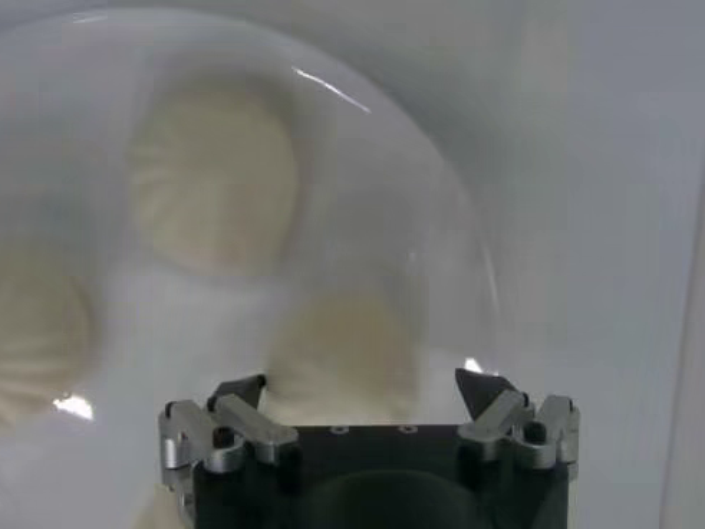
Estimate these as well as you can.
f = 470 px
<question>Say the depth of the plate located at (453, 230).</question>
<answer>0.250 m</answer>
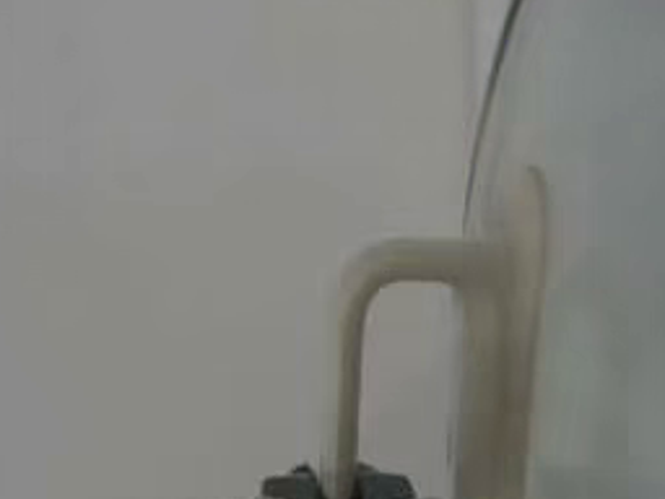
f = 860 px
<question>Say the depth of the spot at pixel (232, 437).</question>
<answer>0.497 m</answer>
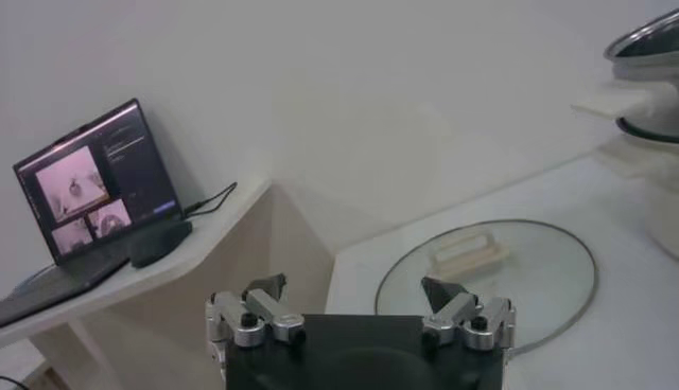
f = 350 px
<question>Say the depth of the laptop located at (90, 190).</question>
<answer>0.703 m</answer>
